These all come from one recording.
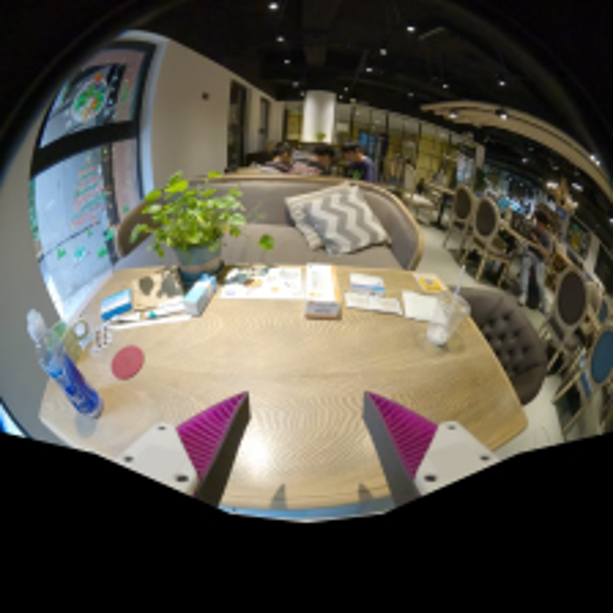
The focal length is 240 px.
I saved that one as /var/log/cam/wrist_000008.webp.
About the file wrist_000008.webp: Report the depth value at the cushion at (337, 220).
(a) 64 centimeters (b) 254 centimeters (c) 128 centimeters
(c)
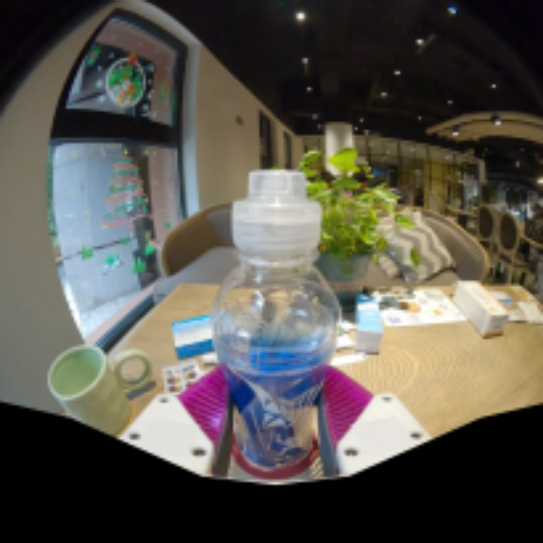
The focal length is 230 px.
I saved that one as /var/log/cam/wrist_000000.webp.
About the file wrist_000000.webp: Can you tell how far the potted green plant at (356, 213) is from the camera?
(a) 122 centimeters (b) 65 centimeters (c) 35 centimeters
(c)
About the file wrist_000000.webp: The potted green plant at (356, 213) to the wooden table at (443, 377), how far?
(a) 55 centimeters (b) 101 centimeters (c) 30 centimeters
(c)
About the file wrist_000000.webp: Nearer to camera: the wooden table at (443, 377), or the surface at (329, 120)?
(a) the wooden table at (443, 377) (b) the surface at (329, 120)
(a)
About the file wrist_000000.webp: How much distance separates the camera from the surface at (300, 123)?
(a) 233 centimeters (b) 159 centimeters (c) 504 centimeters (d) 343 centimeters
(c)
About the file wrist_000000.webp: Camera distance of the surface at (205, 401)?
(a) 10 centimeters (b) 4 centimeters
(a)
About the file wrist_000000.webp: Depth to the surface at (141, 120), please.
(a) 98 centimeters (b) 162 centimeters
(a)
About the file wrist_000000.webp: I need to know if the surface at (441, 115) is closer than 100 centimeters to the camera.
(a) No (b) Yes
(a)
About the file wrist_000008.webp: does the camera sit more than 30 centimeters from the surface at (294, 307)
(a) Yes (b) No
(a)
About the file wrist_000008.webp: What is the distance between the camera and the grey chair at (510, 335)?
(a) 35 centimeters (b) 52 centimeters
(b)
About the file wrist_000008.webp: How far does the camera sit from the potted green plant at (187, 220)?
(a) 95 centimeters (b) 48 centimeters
(b)
